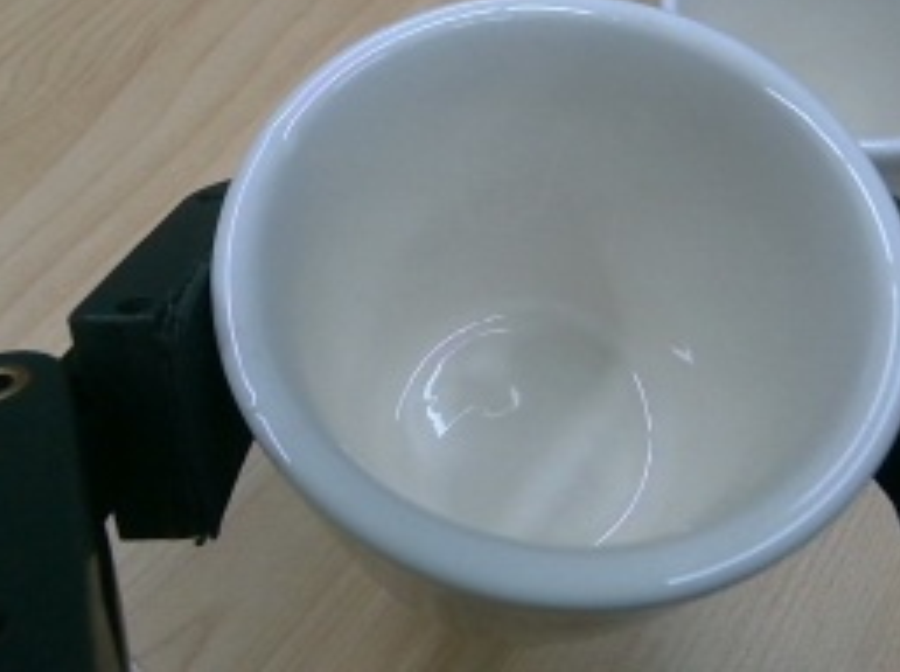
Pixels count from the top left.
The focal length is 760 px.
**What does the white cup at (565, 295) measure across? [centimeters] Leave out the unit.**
7.2

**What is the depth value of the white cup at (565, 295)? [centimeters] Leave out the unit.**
12.4

